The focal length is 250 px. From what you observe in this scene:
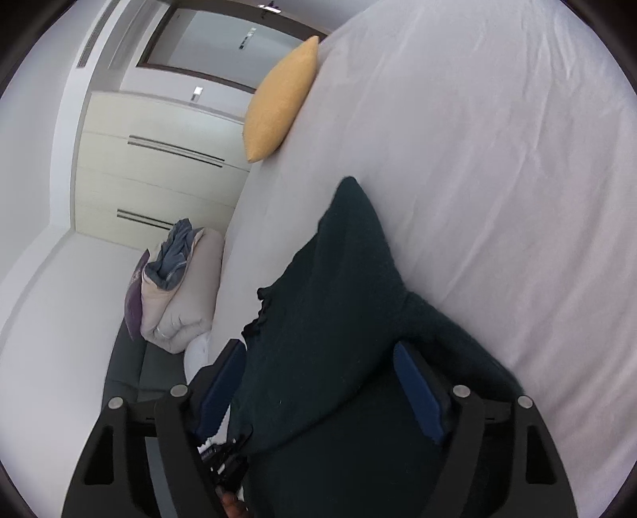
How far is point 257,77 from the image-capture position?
259.0 cm

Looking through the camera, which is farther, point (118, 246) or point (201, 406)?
point (118, 246)

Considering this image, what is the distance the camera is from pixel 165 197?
86.65 inches

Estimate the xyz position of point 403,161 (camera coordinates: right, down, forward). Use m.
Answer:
(0.065, -0.087, 0.168)

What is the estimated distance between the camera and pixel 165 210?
7.445 ft

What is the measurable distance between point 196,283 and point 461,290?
131.7 cm

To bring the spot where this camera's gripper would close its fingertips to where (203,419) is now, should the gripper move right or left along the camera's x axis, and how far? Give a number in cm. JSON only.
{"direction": "left", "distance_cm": 3.7}

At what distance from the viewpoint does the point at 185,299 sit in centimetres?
114.0

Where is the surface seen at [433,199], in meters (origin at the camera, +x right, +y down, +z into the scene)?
(0.070, -0.046, 0.135)

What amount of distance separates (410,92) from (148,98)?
9.373 ft

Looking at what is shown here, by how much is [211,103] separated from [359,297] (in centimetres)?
304.5

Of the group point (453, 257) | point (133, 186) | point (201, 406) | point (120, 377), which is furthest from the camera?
point (133, 186)

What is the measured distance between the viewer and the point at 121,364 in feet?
3.86

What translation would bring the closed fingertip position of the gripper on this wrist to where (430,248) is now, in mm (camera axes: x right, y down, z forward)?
(63, -51, 1)

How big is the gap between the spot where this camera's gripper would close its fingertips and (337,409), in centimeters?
6.7

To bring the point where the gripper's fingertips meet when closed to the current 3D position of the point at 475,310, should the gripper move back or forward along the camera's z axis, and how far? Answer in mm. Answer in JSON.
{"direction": "back", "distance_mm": 32}

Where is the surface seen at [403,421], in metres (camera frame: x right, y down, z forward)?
(0.047, 0.082, 0.113)

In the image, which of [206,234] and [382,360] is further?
[206,234]

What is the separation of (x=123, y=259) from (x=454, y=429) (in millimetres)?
3078

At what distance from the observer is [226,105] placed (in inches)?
85.29

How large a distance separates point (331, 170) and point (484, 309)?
25.1 centimetres

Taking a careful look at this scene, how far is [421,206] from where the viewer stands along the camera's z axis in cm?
14.3

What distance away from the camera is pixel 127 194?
6.604ft

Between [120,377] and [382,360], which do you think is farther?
[120,377]

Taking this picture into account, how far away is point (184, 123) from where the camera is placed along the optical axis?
192.1 cm

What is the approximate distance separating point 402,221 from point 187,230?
1.53m

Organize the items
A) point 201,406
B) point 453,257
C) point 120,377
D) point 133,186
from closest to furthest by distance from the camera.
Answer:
point 201,406, point 453,257, point 120,377, point 133,186
